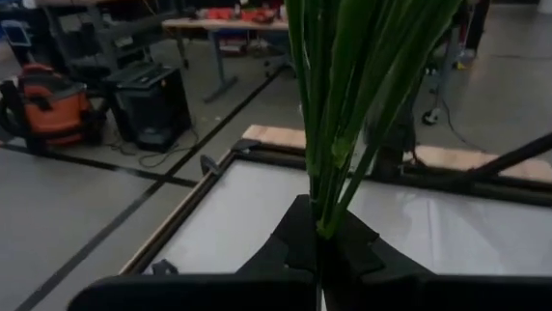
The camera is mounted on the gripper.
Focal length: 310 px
<question>Could you check if point (32,93) is closer to the camera than 500 centimeters?</question>
<answer>Yes.</answer>
<question>How far is point (510,176) from where the picture was taken (cm)?</question>
<answer>63.5</answer>
<question>Measure how far point (32,93) and point (2,148) are from each other. Use cm.</question>
<answer>76.2</answer>
